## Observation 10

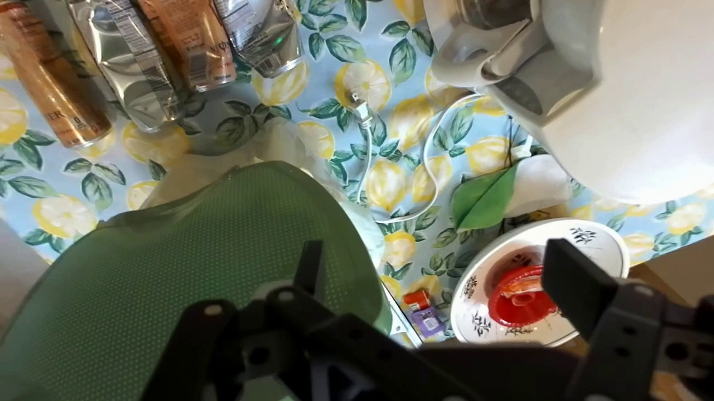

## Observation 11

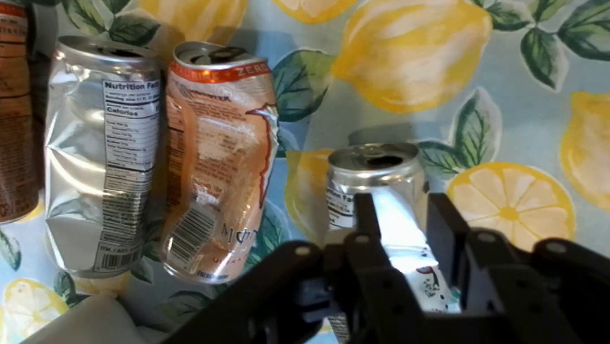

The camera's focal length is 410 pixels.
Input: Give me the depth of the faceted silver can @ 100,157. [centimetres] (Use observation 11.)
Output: About 26.9 centimeters
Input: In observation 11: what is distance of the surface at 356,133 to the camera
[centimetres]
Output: About 26.7 centimeters
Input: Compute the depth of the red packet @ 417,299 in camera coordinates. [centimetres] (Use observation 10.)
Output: About 76.8 centimeters
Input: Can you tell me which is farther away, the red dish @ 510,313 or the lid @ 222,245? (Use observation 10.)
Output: The red dish
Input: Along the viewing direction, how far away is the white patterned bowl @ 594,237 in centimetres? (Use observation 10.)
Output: About 72.0 centimeters
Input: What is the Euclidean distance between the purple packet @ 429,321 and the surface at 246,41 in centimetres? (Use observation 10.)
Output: About 57.8 centimeters
